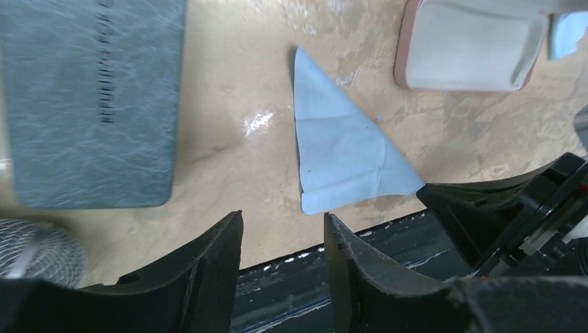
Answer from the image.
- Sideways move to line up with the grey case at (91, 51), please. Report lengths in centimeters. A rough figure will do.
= 8 left
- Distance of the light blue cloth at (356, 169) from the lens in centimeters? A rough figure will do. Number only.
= 25
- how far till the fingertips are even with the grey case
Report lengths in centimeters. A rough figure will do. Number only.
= 4
